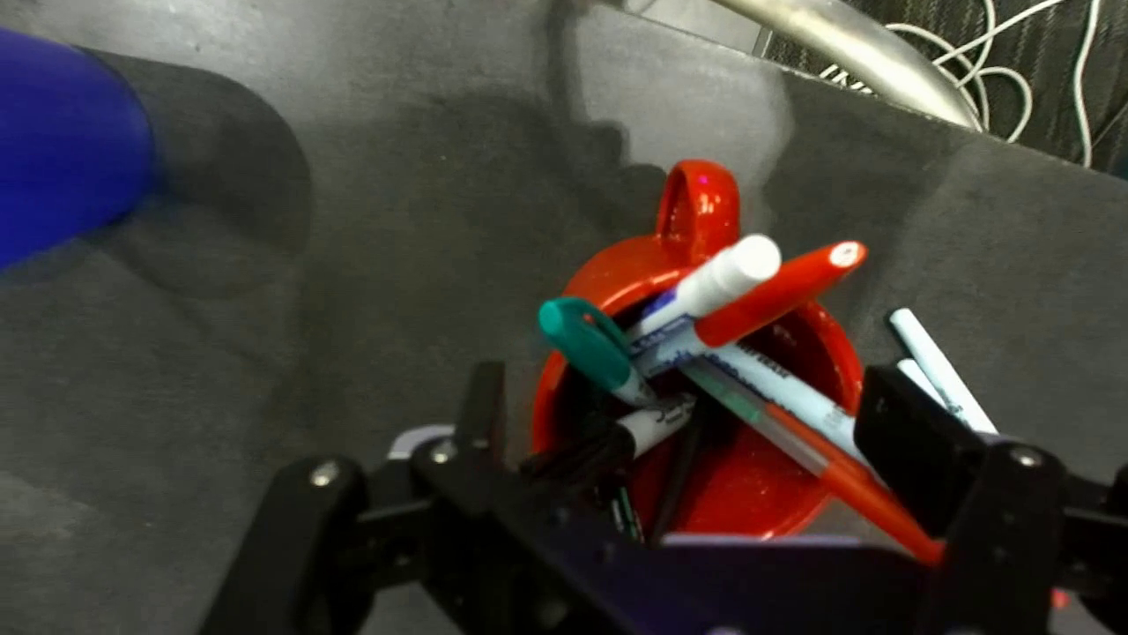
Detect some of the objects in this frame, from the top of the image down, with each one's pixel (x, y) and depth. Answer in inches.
- blue cup: [77, 152], 7.5 in
- white marker: [736, 270], 5.0 in
- red marker: [800, 280], 5.6 in
- green marker: [589, 340], 6.2 in
- white marker: [934, 364], 10.0 in
- white marker: [757, 371], 7.3 in
- white marker: [647, 428], 7.5 in
- red mug: [746, 486], 8.0 in

